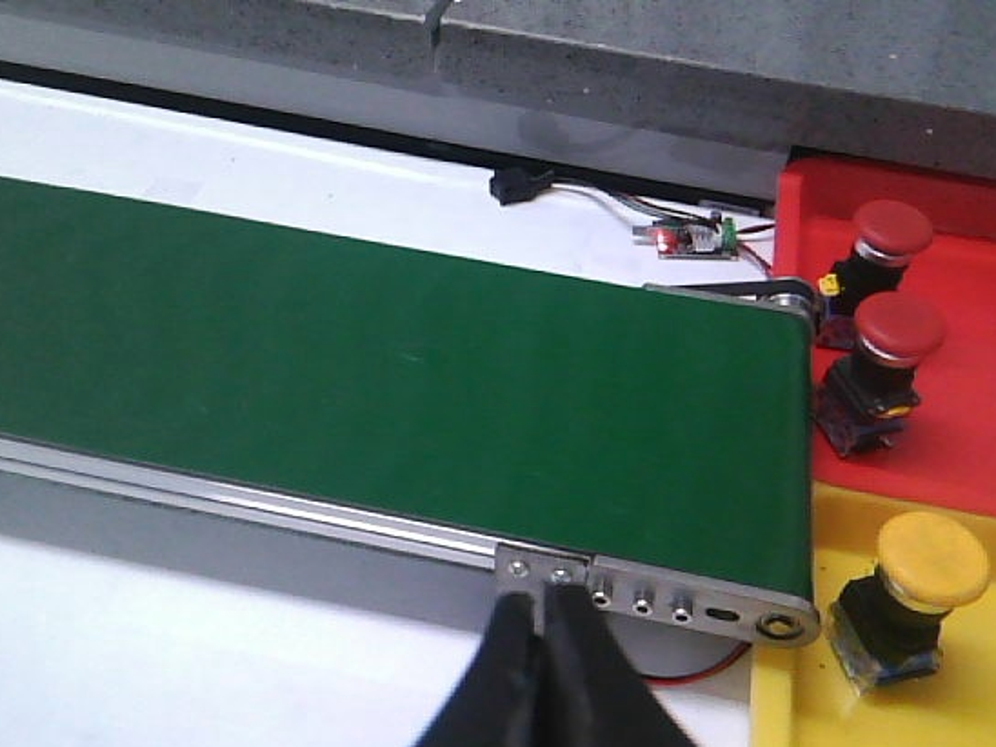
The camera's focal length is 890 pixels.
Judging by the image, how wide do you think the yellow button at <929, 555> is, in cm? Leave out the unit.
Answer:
3.6
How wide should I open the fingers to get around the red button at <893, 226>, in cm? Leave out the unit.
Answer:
3.5
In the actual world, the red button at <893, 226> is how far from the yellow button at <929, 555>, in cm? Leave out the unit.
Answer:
18.6
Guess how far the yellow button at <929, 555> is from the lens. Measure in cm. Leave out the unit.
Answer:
30.8
